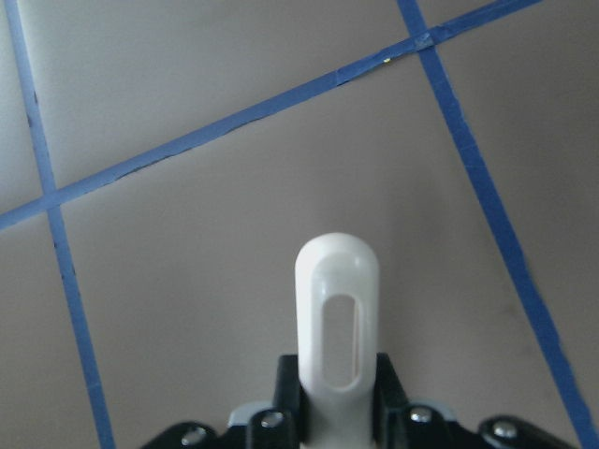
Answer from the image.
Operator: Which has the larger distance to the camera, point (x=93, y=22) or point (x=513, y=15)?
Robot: Point (x=93, y=22) is farther.
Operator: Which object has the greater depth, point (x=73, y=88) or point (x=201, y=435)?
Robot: Point (x=73, y=88), I'd say.
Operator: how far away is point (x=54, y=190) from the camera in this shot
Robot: The camera is 28.0 cm from point (x=54, y=190).
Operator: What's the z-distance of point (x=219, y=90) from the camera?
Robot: 26.3 cm or so.
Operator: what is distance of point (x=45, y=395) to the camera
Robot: Depth: 26.4 cm.
